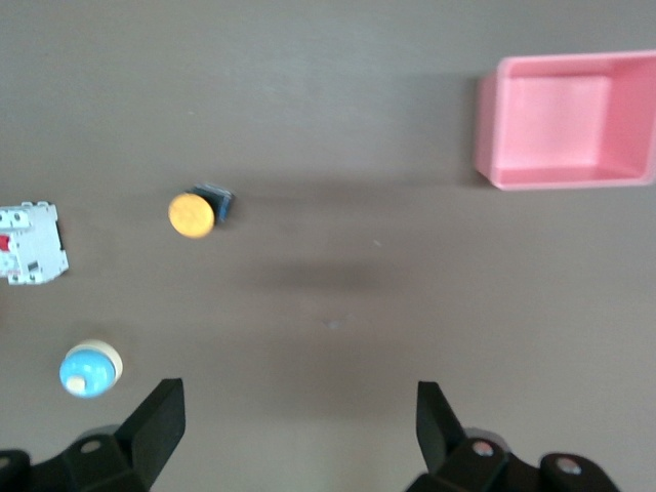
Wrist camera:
<question>Which horizontal and vertical shift centers the end effector on the pink box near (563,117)?
(A) left: 25.3 cm; up: 16.5 cm (B) right: 25.3 cm; up: 16.5 cm (C) left: 25.3 cm; down: 16.5 cm (D) right: 25.3 cm; down: 16.5 cm</question>
<answer>(B) right: 25.3 cm; up: 16.5 cm</answer>
<question>Along the gripper's pointing direction, would the pink box lie beyond a 20 cm advance?
(A) Yes (B) No</question>
<answer>(A) Yes</answer>
